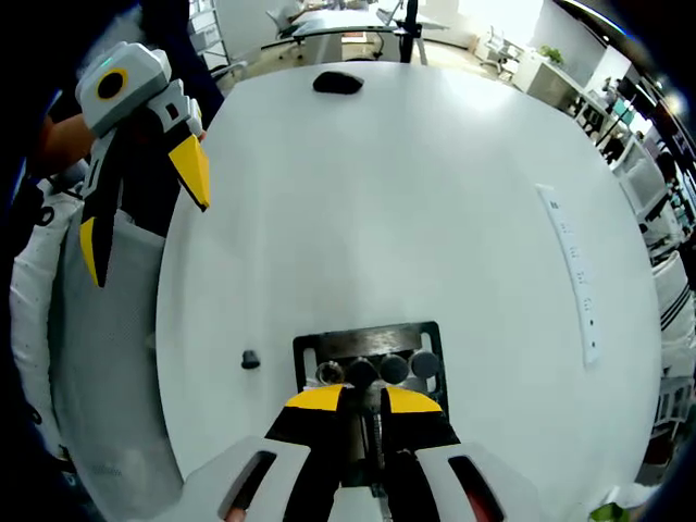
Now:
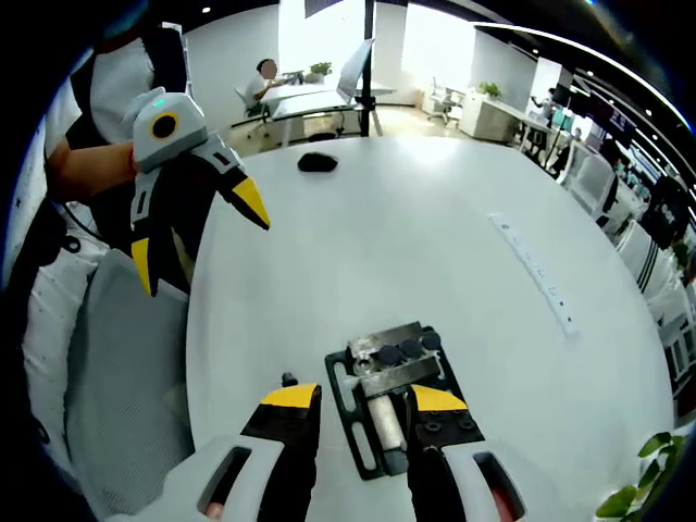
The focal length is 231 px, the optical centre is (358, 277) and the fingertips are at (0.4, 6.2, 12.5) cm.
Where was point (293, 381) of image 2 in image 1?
[255, 363]
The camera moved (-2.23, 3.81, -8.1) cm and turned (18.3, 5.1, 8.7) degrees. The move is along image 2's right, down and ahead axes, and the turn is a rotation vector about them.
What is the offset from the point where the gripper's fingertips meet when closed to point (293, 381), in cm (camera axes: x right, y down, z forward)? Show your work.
Same point in image 1: (255, 363)
Lens distortion: large, but it has little effect on this depth
With the camera's turn undone = (255, 363) rotated by (-18.3, -5.1, -8.7) degrees = (228, 492)
Disparity in y = 492 - 381 = 111 px
Pixels from centre = 492 - 277 = 215 px
Depth = (focal length × move down - pixels from centre × move ahead) / disparity = (231 × 3.81 - 215 × (-8.1)) / 111 = (880.11 - (-1741.5)) / 111 = 2621.61 / 111 = 23.6 cm
Right of the camera ≈ -7.3 cm
Down from the camera ≈ 11.7 cm
Offset = (right, down, depth) - fingertips = (-7.3, 11.7, 23.6) - (0.4, 6.2, 12.5) = (-7.7, 5.5, 11.1) cm
If I closed now, would that point be between the fingertips? no
